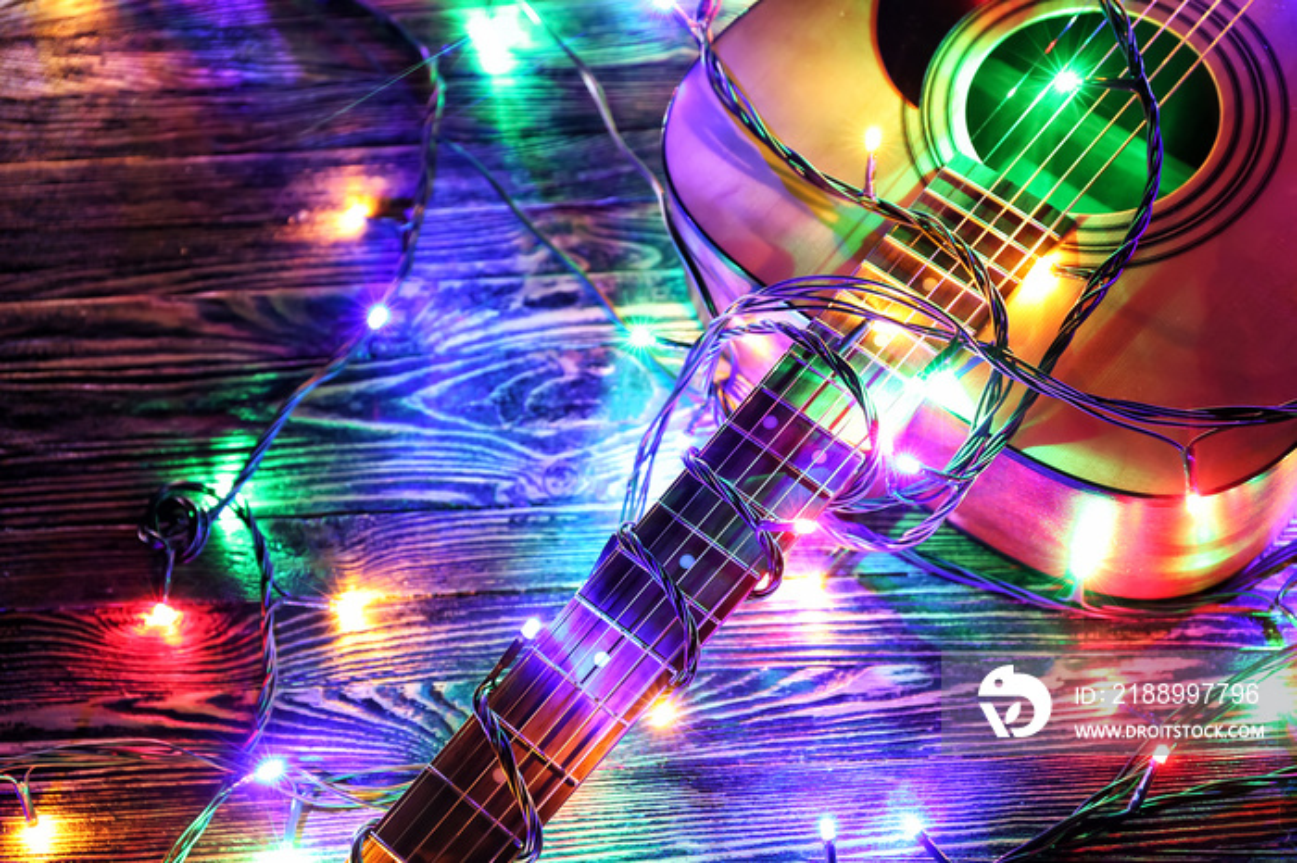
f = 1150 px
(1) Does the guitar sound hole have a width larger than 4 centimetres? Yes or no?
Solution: Yes
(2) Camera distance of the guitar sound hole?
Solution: 45.0 centimetres or so.
